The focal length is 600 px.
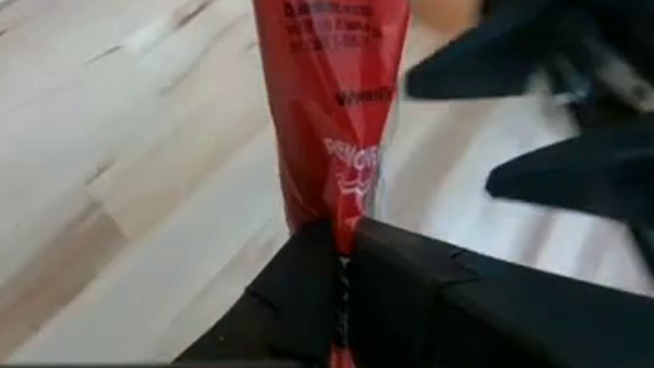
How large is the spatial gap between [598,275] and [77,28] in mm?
536

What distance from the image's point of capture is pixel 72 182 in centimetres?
27.2

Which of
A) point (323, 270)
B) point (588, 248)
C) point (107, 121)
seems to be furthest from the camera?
point (588, 248)

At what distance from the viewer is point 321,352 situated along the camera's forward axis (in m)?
0.06

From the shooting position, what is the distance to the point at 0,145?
0.824 ft

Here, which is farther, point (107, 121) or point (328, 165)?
point (107, 121)

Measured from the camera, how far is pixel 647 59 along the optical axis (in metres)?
0.24

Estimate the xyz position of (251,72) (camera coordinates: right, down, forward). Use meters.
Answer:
(-0.046, -0.068, 0.357)

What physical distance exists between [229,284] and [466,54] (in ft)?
0.56

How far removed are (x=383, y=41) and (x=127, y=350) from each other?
0.775 feet

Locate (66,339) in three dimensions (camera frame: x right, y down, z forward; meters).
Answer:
(-0.117, 0.070, 0.262)

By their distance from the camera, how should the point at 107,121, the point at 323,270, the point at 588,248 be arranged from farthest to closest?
the point at 588,248, the point at 107,121, the point at 323,270

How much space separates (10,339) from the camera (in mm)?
247

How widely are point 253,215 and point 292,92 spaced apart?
0.25 meters

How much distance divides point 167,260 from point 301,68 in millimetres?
229

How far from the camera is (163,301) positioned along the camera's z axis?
11.72 inches

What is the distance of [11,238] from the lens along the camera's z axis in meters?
0.25

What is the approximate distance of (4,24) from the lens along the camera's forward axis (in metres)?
0.26

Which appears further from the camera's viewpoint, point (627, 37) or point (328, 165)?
point (627, 37)

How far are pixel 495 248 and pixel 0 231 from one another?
15.03 inches

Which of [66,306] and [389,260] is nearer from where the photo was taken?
[389,260]

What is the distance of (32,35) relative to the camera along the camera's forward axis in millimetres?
266

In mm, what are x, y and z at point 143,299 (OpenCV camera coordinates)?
(-91, 57, 290)
